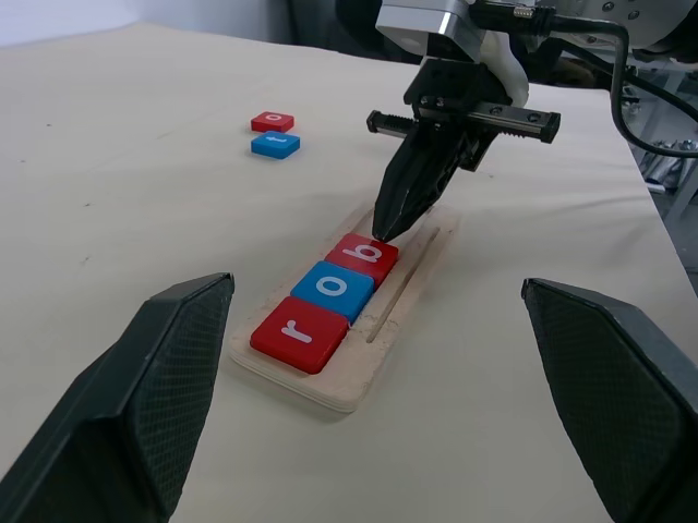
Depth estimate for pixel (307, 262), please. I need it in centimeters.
21.9 cm.
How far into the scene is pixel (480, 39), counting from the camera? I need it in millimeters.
205 mm.
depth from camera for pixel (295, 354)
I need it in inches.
6.3 in.
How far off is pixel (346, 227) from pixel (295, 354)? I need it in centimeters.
9.7 cm.
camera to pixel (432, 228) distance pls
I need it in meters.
0.241 m.
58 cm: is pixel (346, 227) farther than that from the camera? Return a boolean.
False
